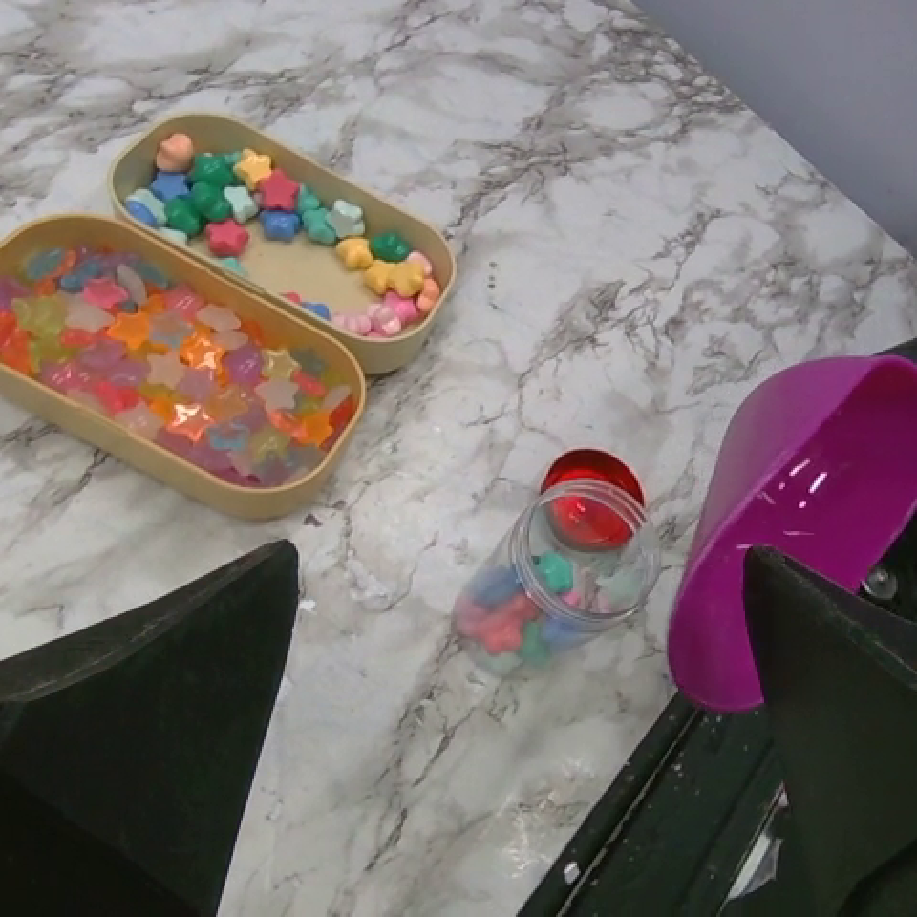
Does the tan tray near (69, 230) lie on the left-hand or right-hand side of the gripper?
left
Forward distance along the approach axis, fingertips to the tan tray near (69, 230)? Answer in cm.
25.7 cm
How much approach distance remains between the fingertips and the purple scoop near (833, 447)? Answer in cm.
6.2 cm
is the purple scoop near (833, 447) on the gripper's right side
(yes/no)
yes
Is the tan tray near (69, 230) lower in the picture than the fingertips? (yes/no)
no
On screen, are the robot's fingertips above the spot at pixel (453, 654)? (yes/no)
yes
